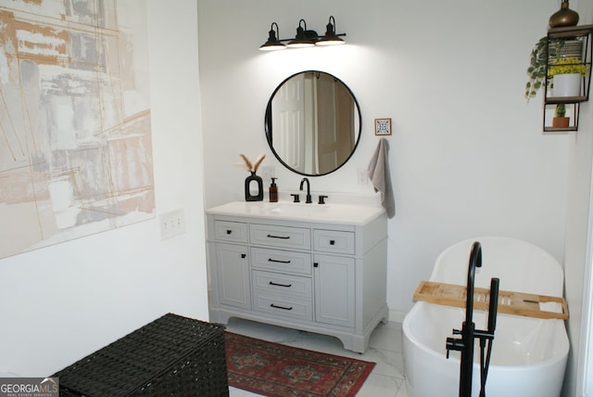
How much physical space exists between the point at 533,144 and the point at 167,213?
2377 millimetres

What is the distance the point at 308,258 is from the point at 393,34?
1.69m

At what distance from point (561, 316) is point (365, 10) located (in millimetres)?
2401

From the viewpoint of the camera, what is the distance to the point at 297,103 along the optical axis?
381cm

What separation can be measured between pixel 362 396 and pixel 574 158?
5.61 ft

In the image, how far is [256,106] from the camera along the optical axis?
13.1 ft

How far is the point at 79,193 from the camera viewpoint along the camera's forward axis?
5.40ft

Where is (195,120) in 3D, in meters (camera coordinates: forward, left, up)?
(2.18, 0.46, 0.35)

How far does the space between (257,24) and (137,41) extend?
7.17 feet

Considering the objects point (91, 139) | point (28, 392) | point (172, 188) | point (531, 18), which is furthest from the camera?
point (531, 18)

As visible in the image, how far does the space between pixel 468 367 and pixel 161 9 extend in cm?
173

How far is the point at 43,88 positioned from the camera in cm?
151

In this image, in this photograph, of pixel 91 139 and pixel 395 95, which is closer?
pixel 91 139

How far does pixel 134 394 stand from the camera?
52.4 inches

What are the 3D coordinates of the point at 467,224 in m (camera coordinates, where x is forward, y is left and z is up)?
(3.37, -1.20, -0.18)

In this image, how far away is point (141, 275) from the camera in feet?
6.29

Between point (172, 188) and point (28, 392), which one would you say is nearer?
point (28, 392)

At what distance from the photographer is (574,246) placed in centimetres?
222

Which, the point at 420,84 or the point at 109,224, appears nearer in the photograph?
the point at 109,224

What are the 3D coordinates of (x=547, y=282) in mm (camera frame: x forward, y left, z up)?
(2689, -1399, -468)

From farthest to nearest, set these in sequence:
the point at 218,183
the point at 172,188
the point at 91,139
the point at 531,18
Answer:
the point at 218,183, the point at 531,18, the point at 172,188, the point at 91,139

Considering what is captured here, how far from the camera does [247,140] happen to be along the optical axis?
407cm

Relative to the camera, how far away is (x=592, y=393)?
1714mm
